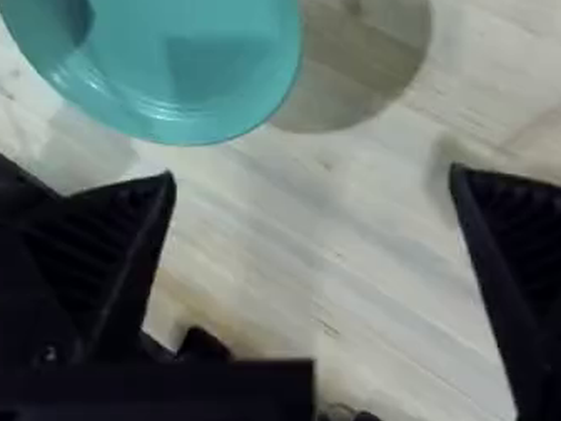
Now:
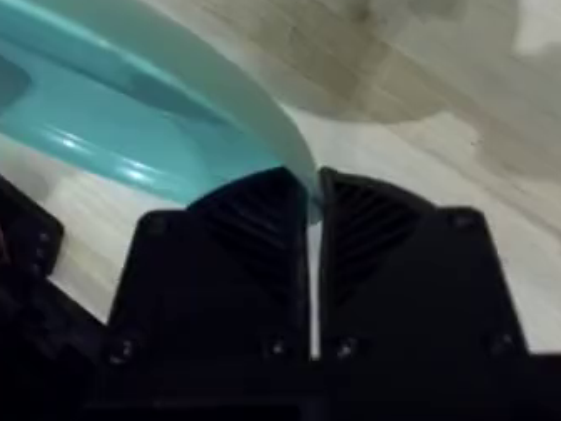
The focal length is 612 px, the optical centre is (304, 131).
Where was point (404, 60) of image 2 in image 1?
[386, 38]
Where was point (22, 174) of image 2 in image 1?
[70, 183]
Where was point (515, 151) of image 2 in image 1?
[470, 94]
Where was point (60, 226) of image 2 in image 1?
hidden
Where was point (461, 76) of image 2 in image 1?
[427, 43]
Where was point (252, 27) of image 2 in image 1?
hidden
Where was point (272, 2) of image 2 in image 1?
hidden
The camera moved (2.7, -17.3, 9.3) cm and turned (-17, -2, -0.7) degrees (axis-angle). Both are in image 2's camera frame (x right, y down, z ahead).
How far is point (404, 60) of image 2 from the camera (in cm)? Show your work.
Same point in image 1: (386, 38)
Lens distortion: small
Without the rotation = (386, 38) rotated by (17, 2, 0.7) degrees = (419, -163)
Shift in y = -163 - 60 = -223 px
Pixels from centre = -163 - 131 = -294 px
Depth = (focal length * move down - pixels from centre * move ahead) / shift = (612 * (-17.3) - (-294) * 9.3) / (-223) = (-10587.6 - (-2734.2)) / (-223) = -7853.4 / (-223) = 35.2 cm
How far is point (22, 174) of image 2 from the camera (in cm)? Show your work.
Same point in image 1: (70, 183)
Lens distortion: small
Without the rotation = (70, 183) rotated by (17, 2, 0.7) degrees = (90, -3)
Shift in y = -3 - 174 = -177 px
Pixels from centre = -3 - 131 = -134 px
Depth = (focal length * move down - pixels from centre * move ahead) / shift = (612 * (-17.3) - (-134) * 9.3) / (-177) = (-10587.6 - (-1246.2)) / (-177) = -9341.4 / (-177) = 52.8 cm
